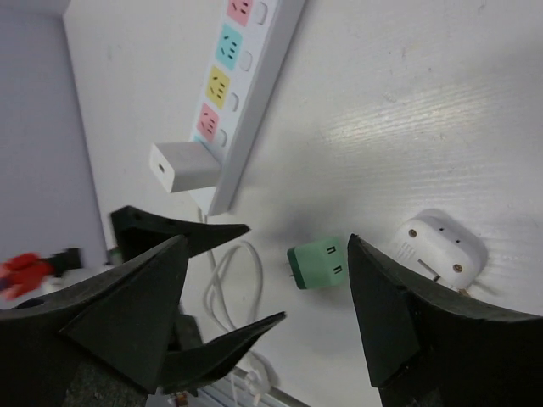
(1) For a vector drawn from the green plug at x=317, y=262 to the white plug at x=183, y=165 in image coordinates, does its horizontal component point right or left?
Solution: Left
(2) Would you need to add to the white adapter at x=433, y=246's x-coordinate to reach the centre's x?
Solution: No
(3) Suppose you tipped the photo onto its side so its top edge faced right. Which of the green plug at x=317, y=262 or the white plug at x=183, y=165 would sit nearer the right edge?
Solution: The white plug
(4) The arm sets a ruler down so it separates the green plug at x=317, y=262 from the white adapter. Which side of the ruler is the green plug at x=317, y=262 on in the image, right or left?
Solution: Left
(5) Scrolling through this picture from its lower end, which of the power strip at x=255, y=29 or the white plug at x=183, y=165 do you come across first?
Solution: The white plug
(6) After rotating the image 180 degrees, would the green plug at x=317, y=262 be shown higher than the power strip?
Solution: Yes
